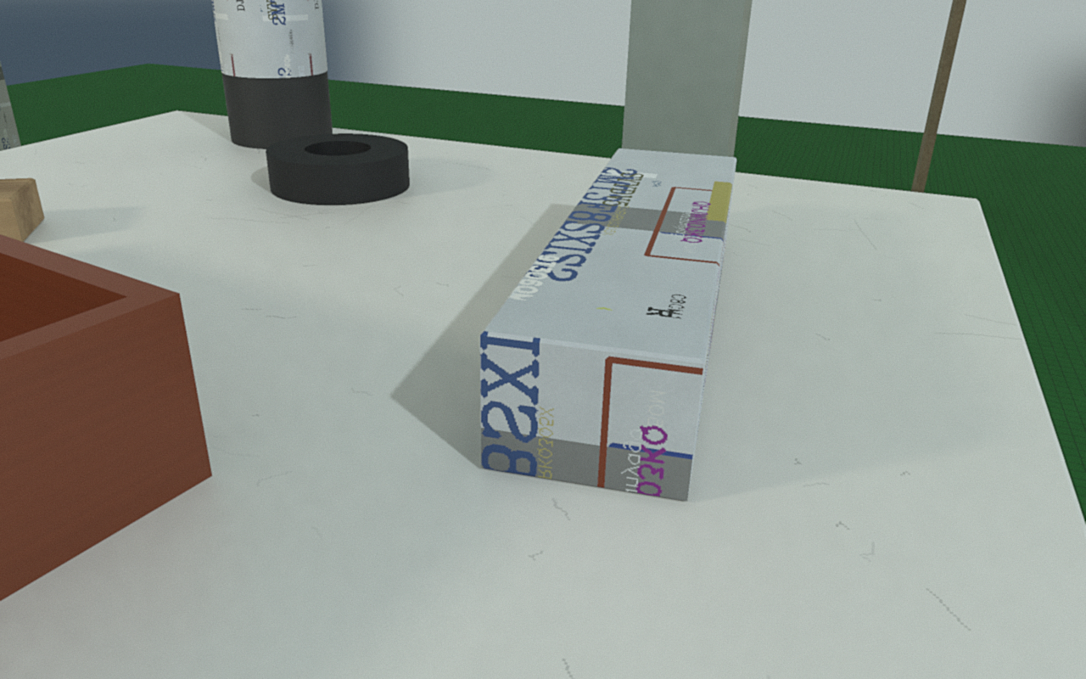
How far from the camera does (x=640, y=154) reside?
1.106 feet

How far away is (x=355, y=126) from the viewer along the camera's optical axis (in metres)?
4.113

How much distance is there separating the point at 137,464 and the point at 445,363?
0.307ft

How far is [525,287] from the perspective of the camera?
207 millimetres

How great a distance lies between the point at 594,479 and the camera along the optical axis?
0.630 ft

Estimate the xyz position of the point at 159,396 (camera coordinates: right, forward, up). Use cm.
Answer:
(-8.1, 17.6, -1.2)

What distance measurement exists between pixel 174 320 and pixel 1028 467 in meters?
0.202

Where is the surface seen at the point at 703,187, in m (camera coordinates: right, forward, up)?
(0.057, 0.294, 0.053)

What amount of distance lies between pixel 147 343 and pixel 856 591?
0.151 metres

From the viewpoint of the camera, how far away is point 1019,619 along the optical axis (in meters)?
0.158

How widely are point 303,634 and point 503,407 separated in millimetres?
64

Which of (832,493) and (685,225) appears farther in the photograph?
(685,225)

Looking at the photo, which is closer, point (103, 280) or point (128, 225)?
point (103, 280)

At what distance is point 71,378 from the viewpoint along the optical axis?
15.8 cm

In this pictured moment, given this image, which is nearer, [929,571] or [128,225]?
[929,571]

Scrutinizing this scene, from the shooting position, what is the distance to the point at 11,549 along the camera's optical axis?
0.512 ft

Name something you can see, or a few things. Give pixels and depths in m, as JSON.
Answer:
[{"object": "box", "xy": [612, 332], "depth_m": 0.184}]

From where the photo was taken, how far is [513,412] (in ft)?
0.621
